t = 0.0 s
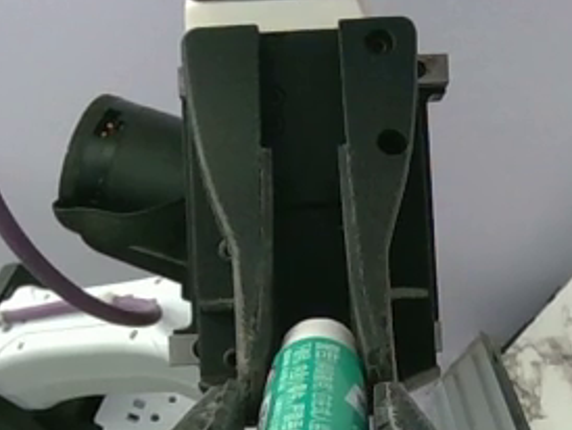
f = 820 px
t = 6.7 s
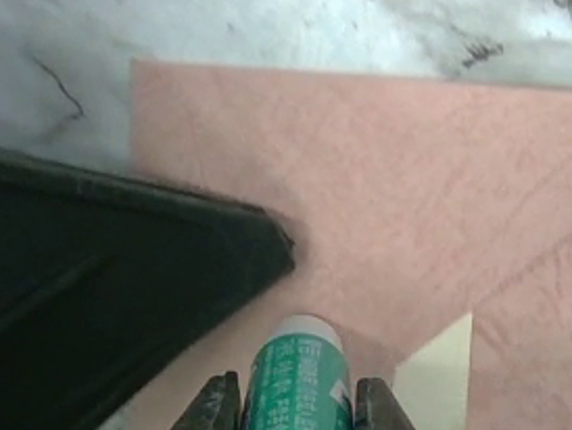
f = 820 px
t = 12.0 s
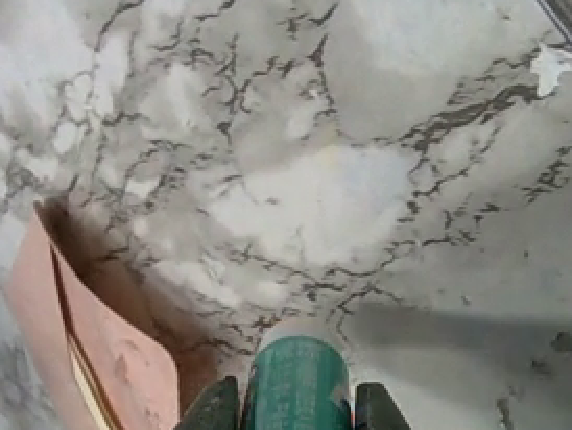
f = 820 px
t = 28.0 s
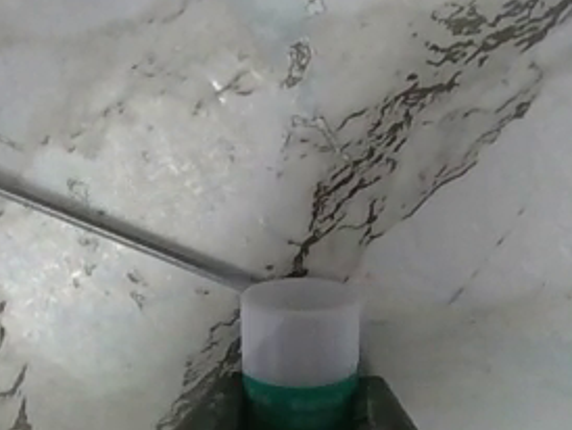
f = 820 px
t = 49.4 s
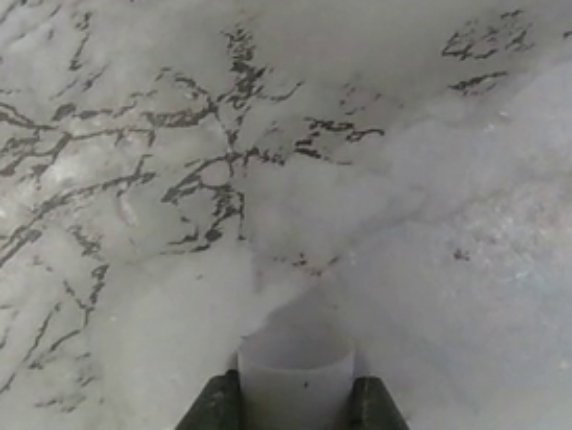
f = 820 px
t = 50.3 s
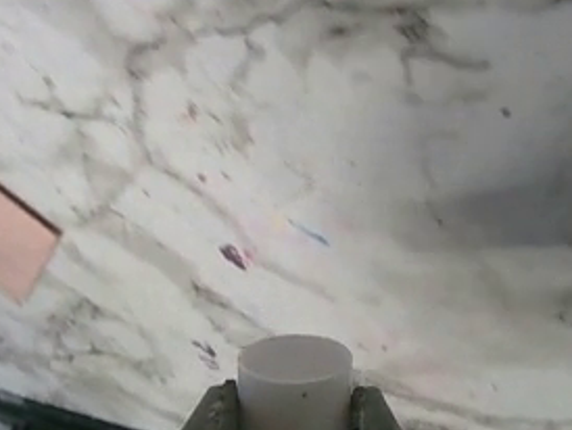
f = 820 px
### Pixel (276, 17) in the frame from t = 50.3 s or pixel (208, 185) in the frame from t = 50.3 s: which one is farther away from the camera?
Pixel (208, 185) in the frame from t = 50.3 s, it's more distant.

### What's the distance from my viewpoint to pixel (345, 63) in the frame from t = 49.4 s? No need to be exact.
It's roughly 5 inches from the lens.

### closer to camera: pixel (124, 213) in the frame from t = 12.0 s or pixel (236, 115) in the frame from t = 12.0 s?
Going with pixel (236, 115) in the frame from t = 12.0 s.

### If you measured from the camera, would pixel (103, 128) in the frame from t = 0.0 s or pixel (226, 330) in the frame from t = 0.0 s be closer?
Pretty sure it's pixel (226, 330) in the frame from t = 0.0 s.

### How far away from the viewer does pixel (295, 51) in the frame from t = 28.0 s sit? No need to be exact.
Roughly 5 inches from the viewpoint.

